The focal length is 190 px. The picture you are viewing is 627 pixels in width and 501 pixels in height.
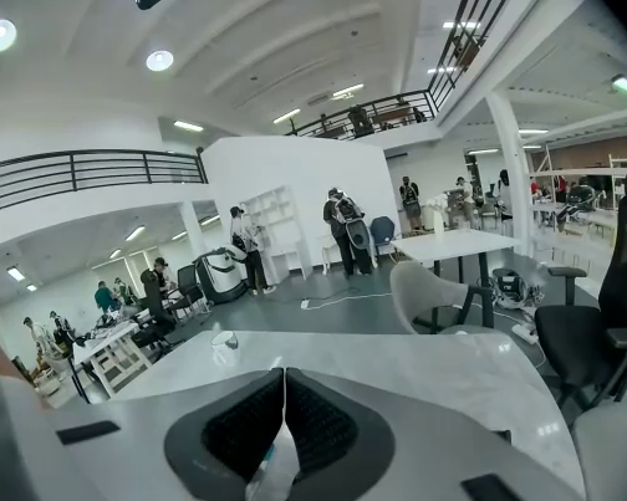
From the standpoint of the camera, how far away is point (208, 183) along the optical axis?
4455 mm

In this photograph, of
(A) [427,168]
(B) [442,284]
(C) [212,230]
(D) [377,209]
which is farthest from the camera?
(C) [212,230]

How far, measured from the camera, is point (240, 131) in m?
6.626

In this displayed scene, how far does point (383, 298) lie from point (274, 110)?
27.498ft

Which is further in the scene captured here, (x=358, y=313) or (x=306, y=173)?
(x=306, y=173)

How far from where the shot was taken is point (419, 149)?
5.008 meters

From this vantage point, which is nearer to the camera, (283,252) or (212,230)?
(283,252)

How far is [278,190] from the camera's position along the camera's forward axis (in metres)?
3.870

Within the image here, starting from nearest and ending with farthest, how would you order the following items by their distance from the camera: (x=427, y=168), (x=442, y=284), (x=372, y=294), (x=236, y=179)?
(x=442, y=284)
(x=372, y=294)
(x=236, y=179)
(x=427, y=168)

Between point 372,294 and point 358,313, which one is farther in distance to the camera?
point 372,294

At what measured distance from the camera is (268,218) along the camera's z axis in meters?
4.065

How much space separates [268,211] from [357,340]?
3.866m

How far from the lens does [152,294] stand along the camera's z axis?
5.658 ft

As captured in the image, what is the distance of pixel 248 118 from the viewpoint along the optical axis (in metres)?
7.005

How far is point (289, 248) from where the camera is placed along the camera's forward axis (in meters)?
3.830

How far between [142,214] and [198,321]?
2685 mm

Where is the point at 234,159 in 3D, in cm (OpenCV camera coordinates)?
(-176.5, -217.0, 399.5)

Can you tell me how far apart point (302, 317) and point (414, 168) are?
5363 mm

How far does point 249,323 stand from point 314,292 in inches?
44.68

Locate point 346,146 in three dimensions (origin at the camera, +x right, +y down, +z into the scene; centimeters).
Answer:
(65.8, -199.6, 345.9)

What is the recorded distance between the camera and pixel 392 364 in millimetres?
380

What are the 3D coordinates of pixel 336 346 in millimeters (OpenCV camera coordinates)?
(72, 272, 497)

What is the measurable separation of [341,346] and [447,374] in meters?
0.277
